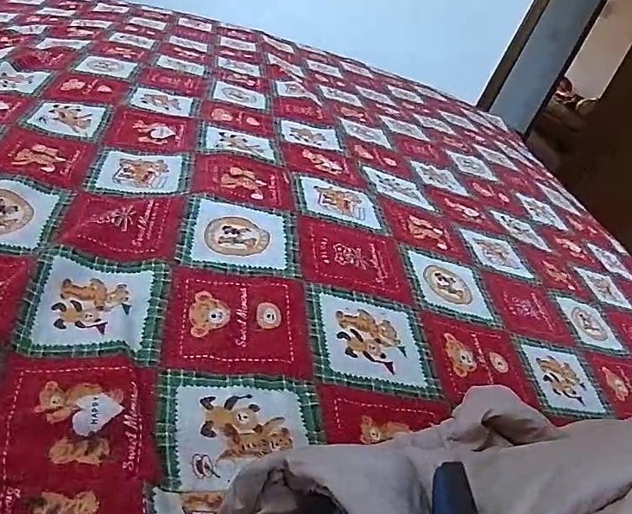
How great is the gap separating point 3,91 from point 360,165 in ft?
1.452

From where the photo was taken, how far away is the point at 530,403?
0.380m

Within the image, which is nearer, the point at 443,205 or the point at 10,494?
the point at 10,494

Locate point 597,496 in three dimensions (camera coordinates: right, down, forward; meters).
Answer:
(0.084, 0.070, 0.132)

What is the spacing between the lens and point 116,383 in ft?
0.886

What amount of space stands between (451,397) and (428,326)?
0.074 meters

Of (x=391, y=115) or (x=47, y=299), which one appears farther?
(x=391, y=115)

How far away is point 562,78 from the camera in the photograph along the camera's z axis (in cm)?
396.1

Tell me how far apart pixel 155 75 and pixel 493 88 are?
2.035 metres

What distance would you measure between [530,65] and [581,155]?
1.523 m

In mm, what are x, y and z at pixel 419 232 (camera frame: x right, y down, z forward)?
(105, -26, 541)

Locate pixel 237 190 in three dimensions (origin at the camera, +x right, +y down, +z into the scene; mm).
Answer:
(-72, -61, 476)

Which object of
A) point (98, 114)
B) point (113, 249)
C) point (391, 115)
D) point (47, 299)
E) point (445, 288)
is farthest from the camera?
point (391, 115)

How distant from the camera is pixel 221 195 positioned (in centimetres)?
45.9

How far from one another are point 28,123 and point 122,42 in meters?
0.368

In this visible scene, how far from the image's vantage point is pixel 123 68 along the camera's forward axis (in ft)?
2.201

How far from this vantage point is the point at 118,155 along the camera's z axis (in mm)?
473

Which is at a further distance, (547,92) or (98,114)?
(547,92)

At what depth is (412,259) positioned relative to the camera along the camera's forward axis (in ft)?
1.596

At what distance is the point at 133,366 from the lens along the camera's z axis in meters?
0.285

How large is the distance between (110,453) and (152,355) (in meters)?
0.073

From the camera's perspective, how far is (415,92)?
3.913ft

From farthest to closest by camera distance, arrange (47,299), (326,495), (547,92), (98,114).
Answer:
(547,92) → (98,114) → (47,299) → (326,495)
